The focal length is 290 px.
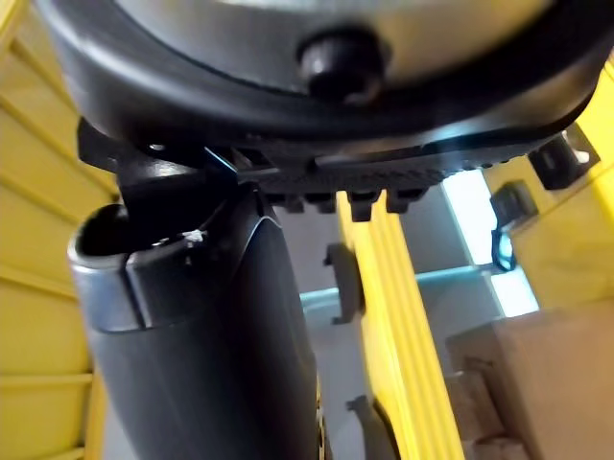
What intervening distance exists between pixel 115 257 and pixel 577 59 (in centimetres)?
8.8

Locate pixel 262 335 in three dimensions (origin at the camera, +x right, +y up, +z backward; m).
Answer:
(-0.011, -0.022, -0.063)

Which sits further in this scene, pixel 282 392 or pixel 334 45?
pixel 282 392

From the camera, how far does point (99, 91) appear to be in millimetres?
55

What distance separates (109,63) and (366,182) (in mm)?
64

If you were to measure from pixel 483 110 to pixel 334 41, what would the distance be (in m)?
0.031

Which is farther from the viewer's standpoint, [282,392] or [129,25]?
[282,392]

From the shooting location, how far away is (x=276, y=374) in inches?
2.63

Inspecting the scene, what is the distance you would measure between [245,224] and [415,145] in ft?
0.130

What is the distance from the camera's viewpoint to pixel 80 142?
0.072 m

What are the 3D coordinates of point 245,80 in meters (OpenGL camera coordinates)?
(-0.012, 0.027, -0.051)

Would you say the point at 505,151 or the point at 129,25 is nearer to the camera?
the point at 129,25

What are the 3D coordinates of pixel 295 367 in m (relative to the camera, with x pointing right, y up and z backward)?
(-0.005, -0.034, -0.074)

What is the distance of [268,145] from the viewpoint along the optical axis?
0.189ft

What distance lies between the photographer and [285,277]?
0.259 ft

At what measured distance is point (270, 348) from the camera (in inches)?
2.56

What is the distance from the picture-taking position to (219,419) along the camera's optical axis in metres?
0.058

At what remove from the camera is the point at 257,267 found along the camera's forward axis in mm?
64

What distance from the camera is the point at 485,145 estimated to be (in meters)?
0.065

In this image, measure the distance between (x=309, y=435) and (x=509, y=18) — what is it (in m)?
0.102

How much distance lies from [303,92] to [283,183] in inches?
1.26
